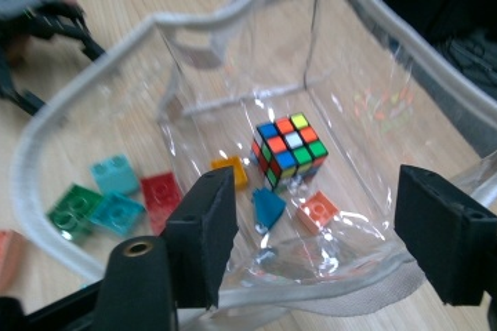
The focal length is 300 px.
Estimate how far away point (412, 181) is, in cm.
9.0
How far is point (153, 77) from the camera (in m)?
0.374
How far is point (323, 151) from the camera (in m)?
0.301
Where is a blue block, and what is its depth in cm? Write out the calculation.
Location: (113, 174)
Opposite edges: (106, 161), (123, 194)
Size in the image = √((123 - 106)² + (194 - 161)²) = 37 px
Physical size ≈ 3.4 cm
Depth = focal length × physical size / size in the image = 300 × 3.4 / 37 = 27.6 cm
